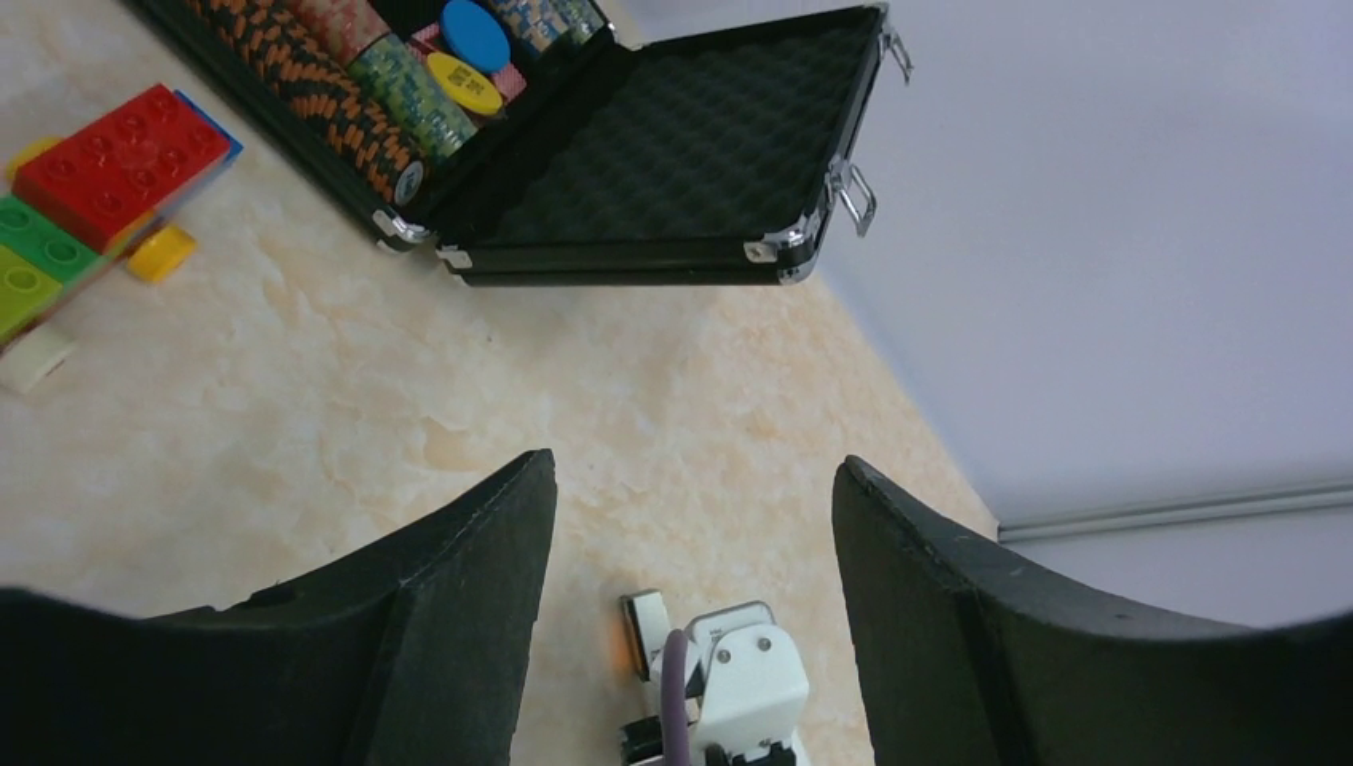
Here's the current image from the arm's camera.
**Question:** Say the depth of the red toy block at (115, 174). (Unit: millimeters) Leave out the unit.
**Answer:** 250

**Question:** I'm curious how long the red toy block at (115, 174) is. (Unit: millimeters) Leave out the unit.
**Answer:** 65

